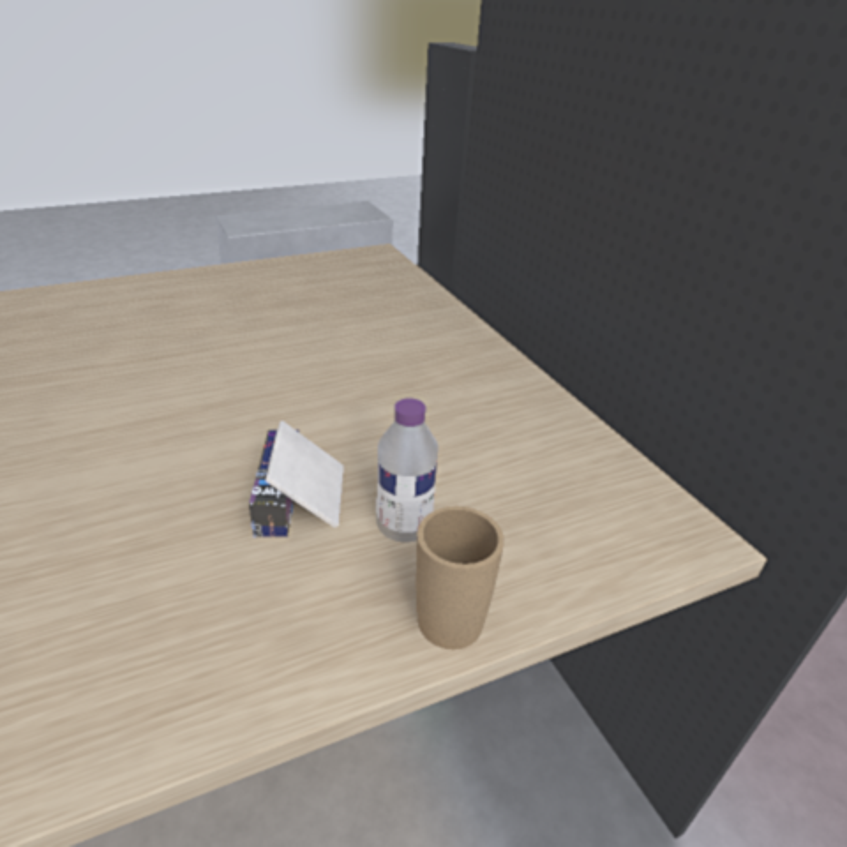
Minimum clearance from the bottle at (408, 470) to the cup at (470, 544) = 68 millimetres
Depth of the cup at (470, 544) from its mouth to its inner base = 105 millimetres
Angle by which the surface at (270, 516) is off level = 90°
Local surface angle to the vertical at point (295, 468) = 46°
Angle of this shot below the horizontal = 35°
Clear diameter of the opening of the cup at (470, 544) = 61 millimetres
